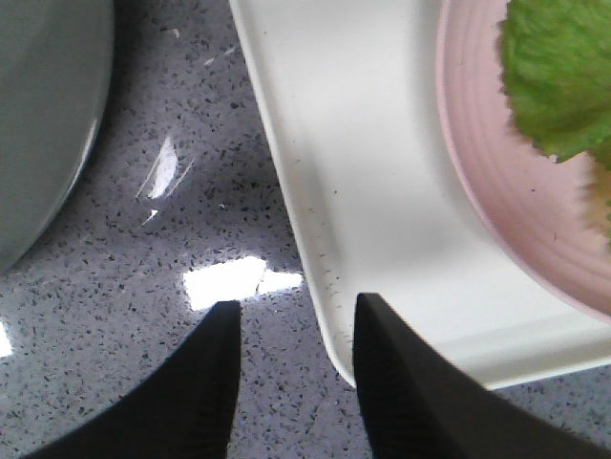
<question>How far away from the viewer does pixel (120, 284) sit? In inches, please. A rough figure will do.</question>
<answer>I'd estimate 8 in.</answer>
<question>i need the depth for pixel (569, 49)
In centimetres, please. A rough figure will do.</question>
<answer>Somewhere near 18 cm.</answer>
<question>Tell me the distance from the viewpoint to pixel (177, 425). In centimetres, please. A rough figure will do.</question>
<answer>Approximately 7 cm.</answer>
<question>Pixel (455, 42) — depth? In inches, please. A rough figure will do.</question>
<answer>Estimated at 7 in.</answer>
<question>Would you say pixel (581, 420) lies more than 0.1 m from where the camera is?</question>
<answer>yes</answer>
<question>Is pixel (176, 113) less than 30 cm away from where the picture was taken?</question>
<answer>yes</answer>
